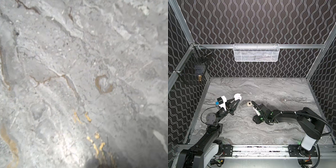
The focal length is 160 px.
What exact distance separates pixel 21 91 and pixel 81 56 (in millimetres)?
58

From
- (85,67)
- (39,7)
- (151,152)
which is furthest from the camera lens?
(39,7)

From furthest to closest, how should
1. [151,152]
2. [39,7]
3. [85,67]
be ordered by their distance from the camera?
[39,7], [85,67], [151,152]

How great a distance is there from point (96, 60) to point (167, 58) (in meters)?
0.047

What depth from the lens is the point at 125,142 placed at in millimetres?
98

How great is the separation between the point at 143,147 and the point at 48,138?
0.071 meters

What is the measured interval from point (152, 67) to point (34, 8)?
10.8 centimetres

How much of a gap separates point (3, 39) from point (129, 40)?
112 mm

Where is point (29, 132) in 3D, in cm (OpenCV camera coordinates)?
(-4.2, 3.7, 13.0)

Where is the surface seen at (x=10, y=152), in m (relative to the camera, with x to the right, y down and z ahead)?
(-0.059, 0.053, 0.134)

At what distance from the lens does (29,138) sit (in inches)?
5.07

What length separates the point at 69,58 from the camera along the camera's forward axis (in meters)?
0.125

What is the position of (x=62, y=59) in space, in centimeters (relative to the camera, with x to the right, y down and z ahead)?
(-1.6, -1.7, 12.8)

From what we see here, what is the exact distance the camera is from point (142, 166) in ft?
0.299

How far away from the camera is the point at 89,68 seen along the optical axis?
117 mm

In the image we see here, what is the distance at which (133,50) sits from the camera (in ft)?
0.348

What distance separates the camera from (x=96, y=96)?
11.1 cm

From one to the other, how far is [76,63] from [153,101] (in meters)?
0.061

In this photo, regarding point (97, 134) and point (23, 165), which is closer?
point (97, 134)

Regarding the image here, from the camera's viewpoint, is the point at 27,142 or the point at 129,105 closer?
the point at 129,105

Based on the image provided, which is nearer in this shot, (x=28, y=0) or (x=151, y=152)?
(x=151, y=152)

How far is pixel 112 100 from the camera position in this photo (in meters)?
0.106

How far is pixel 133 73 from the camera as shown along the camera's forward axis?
103 millimetres
